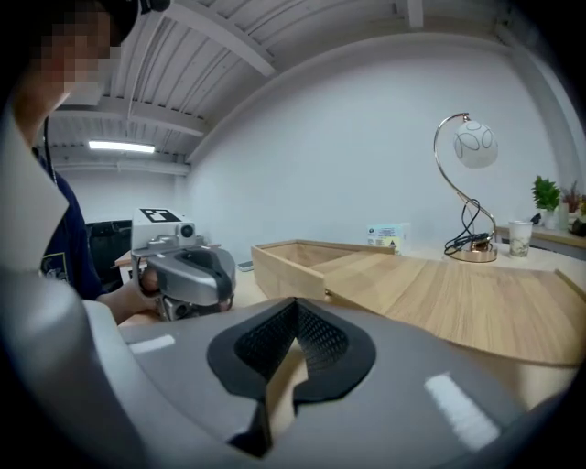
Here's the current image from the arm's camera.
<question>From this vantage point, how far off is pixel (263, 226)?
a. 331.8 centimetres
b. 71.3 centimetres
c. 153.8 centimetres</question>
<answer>c</answer>
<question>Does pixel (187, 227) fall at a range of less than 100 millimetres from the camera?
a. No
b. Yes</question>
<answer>a</answer>
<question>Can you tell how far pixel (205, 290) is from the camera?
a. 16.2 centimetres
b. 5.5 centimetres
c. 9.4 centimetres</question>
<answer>c</answer>
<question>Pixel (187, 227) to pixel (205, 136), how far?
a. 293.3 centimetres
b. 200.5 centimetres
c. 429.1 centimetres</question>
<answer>a</answer>
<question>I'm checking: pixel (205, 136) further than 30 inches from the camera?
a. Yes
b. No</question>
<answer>a</answer>
